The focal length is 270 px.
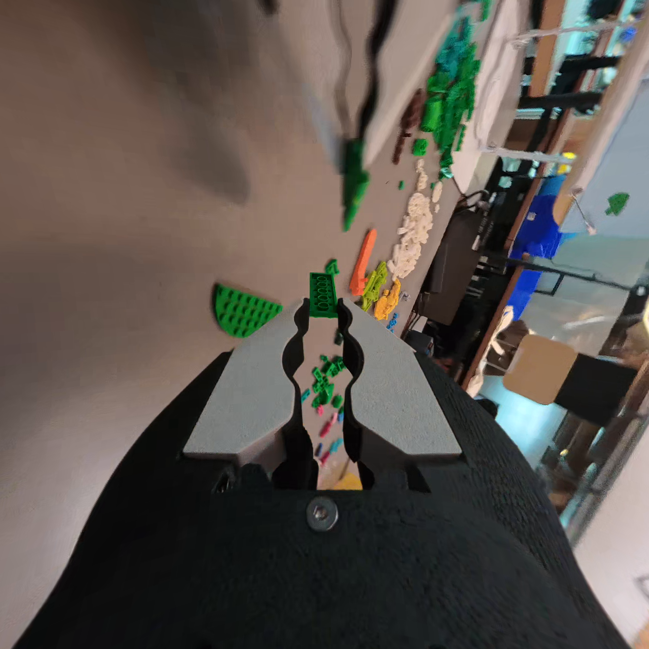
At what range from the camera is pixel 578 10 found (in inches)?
20.39

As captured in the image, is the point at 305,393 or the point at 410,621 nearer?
the point at 410,621

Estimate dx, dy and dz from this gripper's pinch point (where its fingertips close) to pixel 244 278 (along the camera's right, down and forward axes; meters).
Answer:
(-0.054, -0.018, 0.031)

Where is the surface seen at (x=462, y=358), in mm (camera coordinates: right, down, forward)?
(840, 208, 1653)

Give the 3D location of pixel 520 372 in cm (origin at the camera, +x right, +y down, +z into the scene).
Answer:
(106.9, 26.3, 148.6)

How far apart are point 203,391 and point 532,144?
2220 mm

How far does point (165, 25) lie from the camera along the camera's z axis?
0.351ft

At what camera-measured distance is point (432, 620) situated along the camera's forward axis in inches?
1.52

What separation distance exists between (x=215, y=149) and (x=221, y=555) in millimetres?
162

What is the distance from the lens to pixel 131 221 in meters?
0.12

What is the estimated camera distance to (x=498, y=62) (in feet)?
1.31

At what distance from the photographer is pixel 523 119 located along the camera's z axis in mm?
2245

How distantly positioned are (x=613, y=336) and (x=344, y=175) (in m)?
4.27

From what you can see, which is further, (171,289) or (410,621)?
(171,289)

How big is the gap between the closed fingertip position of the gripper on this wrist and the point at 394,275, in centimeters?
26.8

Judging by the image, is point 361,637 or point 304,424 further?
point 304,424

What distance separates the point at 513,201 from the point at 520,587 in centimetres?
201.0

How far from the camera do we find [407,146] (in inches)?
11.51

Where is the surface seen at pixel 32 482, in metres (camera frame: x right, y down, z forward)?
(-0.138, 0.075, 0.129)

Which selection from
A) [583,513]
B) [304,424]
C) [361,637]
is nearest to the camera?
[361,637]

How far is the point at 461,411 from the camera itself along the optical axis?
7.4 cm

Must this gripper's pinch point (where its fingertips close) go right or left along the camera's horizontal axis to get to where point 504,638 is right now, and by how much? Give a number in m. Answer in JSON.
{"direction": "right", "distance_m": 0.025}

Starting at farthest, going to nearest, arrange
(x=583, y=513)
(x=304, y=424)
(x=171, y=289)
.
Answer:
1. (x=583, y=513)
2. (x=304, y=424)
3. (x=171, y=289)

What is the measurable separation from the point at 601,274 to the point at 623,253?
0.28 m

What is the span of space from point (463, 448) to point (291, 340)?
63mm

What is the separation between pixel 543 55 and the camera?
0.51 meters

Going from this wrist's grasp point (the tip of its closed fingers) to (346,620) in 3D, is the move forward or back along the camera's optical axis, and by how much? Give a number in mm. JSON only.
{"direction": "back", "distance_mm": 115}
